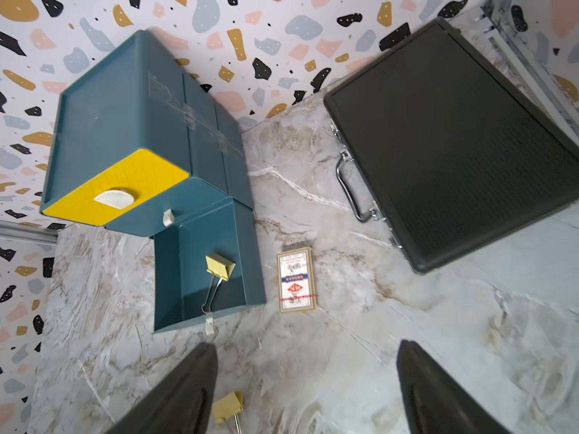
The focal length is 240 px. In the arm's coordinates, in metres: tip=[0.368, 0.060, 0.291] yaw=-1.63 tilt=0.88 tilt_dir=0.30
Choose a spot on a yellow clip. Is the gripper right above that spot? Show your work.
Yellow clip: pixel (220, 266)
Where the gripper would land: (387, 322)
Gap right in the image ≈ -0.276 m
Gap up in the image ≈ 0.082 m
Image right, in the arm's axes = (cos(yaw), sin(yaw)) = (cos(-1.63), sin(-1.63)) = (-0.059, -0.998)
Image up, in the arm's axes = (-sin(yaw), cos(yaw)) = (0.998, -0.059)
Move = gap right * image right + gap up * image up = -0.276 * (-0.059, -0.998) + 0.082 * (0.998, -0.059) = (0.098, 0.271) m
Target = tip + move = (0.368, 0.060) + (0.098, 0.271) = (0.466, 0.331) m
Length of the move = sqrt(0.098^2 + 0.271^2) = 0.288 m
Lined up (within 0.02 m)? 0.288 >= 0.02, so no
